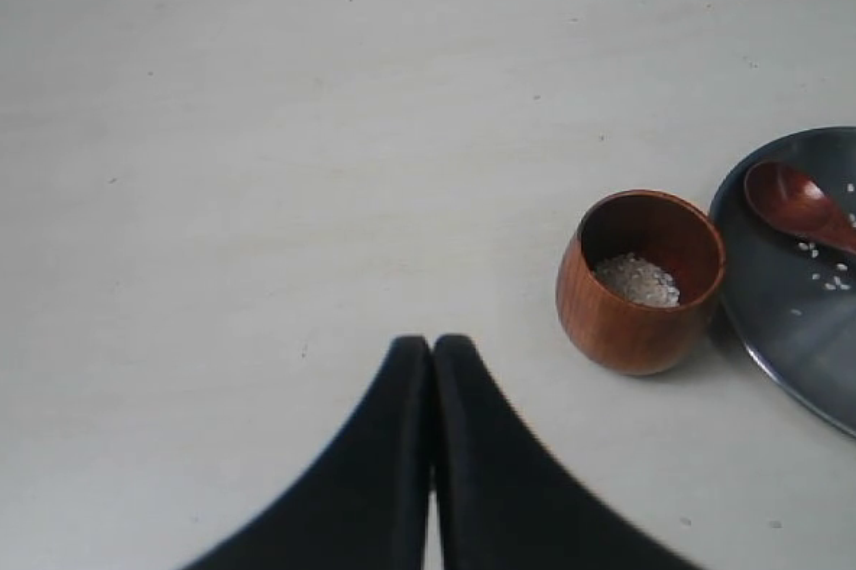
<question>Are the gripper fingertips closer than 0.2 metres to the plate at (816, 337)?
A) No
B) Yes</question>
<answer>A)</answer>
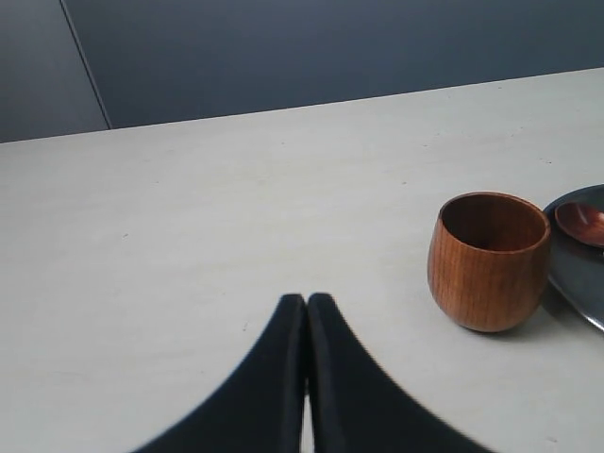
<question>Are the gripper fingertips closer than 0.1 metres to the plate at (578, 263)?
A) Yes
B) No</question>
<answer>B)</answer>
